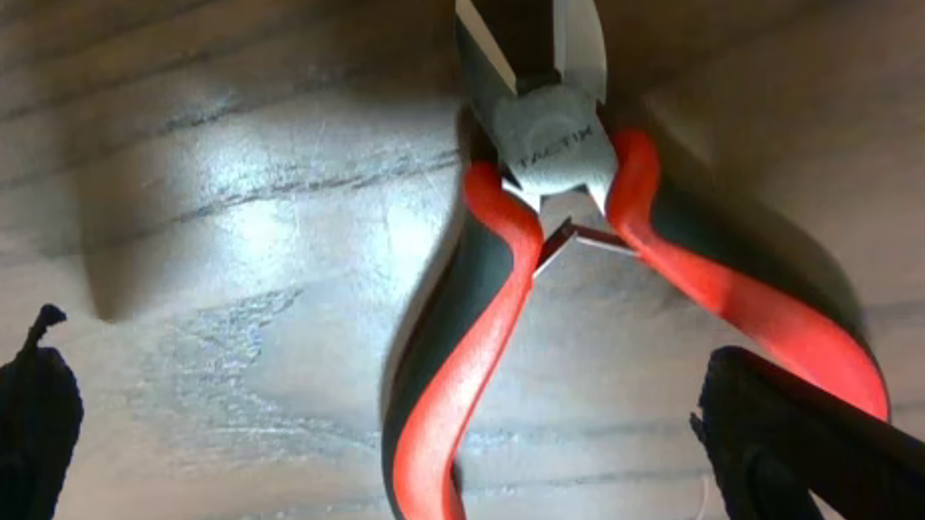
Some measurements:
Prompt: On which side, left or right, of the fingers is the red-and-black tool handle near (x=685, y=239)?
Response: right

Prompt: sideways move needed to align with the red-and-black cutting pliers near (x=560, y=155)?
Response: 2.2 centimeters to the right

